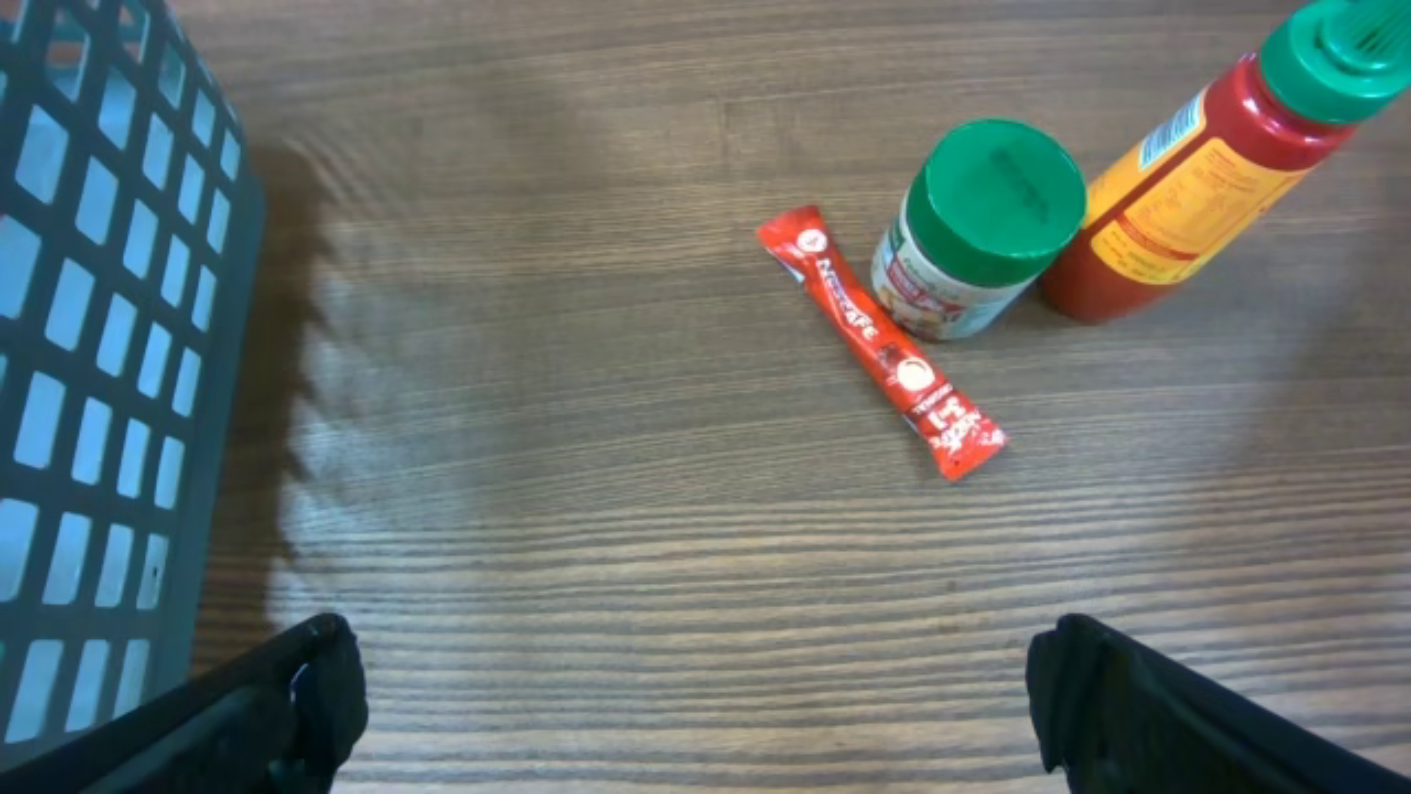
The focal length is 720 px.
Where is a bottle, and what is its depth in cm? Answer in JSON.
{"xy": [1202, 177], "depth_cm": 26.9}
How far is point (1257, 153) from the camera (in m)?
0.249
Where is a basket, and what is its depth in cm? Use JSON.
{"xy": [128, 186], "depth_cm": 24.1}
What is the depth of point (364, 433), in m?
0.329
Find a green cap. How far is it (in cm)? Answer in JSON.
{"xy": [997, 199], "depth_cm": 28.1}
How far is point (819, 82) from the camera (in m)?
0.400
